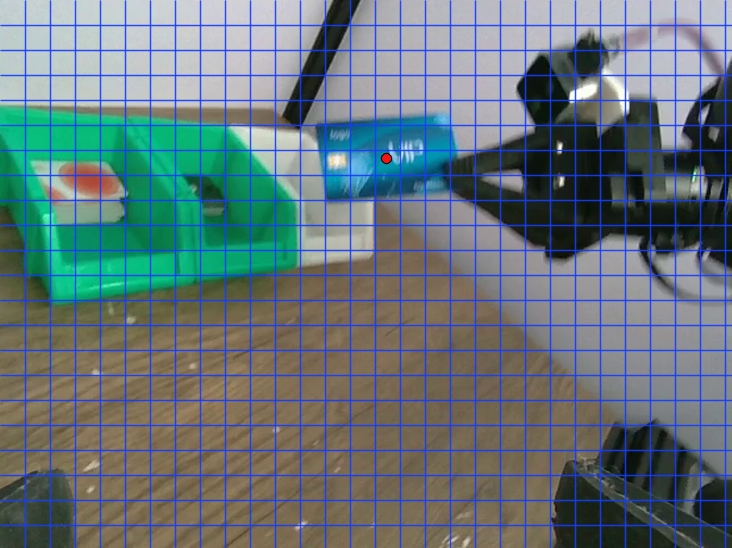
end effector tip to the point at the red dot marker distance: 24.9 cm
